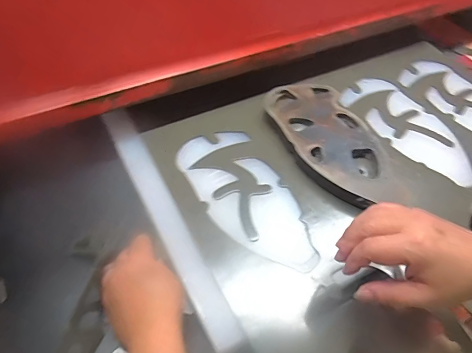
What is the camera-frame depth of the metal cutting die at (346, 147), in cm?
51.8
